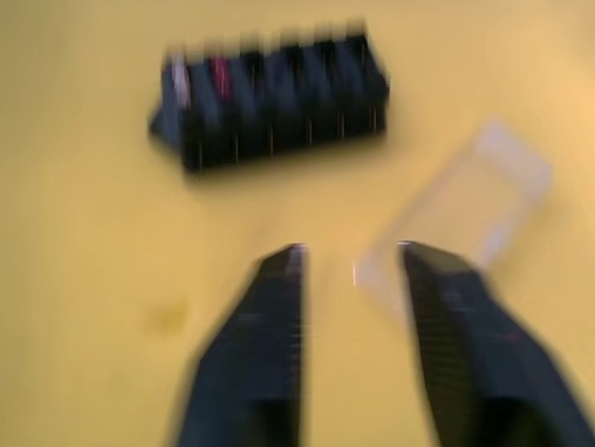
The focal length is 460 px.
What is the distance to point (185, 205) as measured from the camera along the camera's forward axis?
18.1 cm

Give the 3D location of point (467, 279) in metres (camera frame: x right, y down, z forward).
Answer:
(0.028, 0.009, 0.076)

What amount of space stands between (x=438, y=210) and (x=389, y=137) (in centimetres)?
3.9

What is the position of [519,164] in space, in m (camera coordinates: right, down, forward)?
(0.099, -0.026, 0.203)

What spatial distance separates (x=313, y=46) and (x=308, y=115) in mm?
29

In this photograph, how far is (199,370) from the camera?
2.53 inches

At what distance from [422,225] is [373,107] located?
52 millimetres

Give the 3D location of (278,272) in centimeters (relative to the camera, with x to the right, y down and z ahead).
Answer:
(-0.3, 0.9, 8.4)

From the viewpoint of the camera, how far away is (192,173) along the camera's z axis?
185mm

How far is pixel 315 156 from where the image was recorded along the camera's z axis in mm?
194

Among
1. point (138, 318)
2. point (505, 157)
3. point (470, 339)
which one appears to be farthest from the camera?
point (505, 157)

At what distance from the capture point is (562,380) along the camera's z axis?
0.06 metres

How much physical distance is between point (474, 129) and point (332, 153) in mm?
69

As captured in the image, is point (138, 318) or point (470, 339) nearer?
point (470, 339)

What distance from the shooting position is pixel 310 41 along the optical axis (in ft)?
0.61

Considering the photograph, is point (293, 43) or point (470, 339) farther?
point (293, 43)

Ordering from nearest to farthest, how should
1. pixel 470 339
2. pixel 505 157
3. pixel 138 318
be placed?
pixel 470 339 < pixel 138 318 < pixel 505 157

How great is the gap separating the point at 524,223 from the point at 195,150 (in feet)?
0.45

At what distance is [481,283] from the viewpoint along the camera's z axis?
0.07 meters

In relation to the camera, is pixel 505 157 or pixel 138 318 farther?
pixel 505 157

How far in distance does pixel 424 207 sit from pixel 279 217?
0.198 ft

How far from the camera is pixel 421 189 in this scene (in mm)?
193

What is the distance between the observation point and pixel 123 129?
0.19 meters
